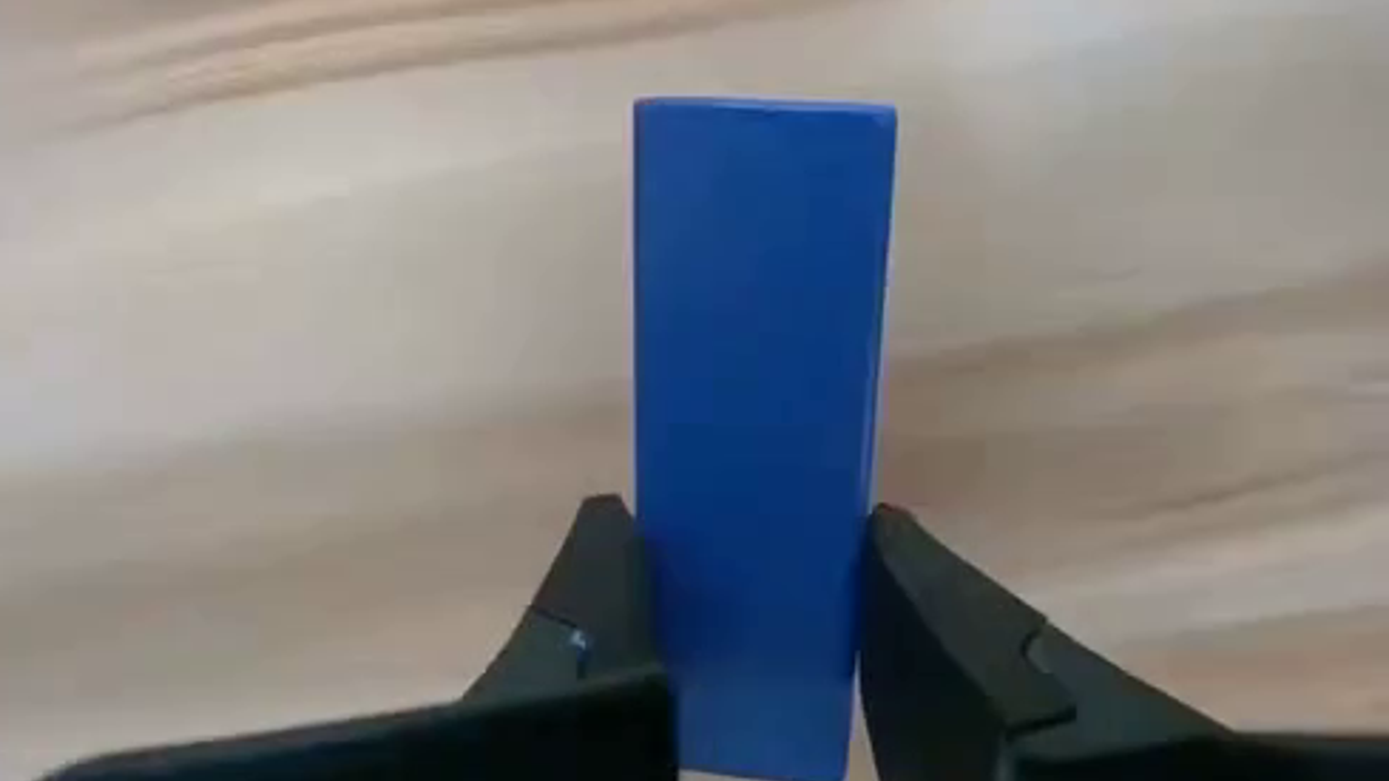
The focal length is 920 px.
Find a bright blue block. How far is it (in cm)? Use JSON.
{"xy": [765, 174], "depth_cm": 8.5}
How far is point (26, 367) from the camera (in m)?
0.148
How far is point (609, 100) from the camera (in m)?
0.128
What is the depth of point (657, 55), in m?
0.126
